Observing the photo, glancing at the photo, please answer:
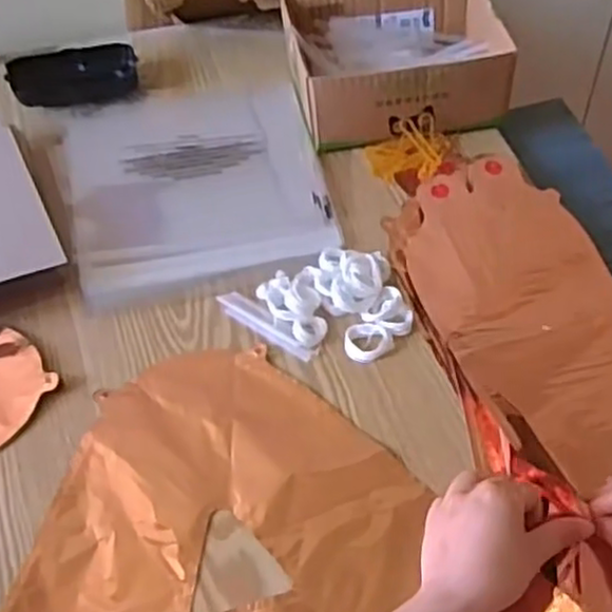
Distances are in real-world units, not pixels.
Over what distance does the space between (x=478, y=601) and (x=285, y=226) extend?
14.53 inches

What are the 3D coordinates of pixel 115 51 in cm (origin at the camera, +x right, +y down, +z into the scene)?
(-17.2, -23.0, 79.5)

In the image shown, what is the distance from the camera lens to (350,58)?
73.7cm

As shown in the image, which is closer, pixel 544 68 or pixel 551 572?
pixel 551 572

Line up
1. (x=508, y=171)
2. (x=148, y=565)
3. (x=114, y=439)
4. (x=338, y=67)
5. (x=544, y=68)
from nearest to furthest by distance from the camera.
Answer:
(x=148, y=565) → (x=114, y=439) → (x=508, y=171) → (x=338, y=67) → (x=544, y=68)

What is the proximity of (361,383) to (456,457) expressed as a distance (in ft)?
0.303

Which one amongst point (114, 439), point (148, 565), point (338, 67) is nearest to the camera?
point (148, 565)

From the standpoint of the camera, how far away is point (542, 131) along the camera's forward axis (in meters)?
0.744

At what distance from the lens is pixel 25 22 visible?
96.9 cm

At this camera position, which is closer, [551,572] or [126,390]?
[551,572]

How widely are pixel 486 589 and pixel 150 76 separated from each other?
597 millimetres

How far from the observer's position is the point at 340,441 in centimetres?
52.6

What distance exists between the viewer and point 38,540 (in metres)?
0.496

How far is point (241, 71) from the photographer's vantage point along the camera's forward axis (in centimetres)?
79.1

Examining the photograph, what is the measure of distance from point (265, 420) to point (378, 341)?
0.105 meters

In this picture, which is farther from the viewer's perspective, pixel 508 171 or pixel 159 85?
pixel 159 85

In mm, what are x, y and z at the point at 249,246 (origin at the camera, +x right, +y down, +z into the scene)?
(-43, -45, 650)

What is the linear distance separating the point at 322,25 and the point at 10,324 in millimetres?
385

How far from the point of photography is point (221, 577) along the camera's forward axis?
1.548 feet

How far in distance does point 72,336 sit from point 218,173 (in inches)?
7.66

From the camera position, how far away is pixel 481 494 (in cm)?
42.2

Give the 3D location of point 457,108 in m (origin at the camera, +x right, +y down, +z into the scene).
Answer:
(0.137, -0.171, 0.698)

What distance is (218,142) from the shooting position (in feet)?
2.368
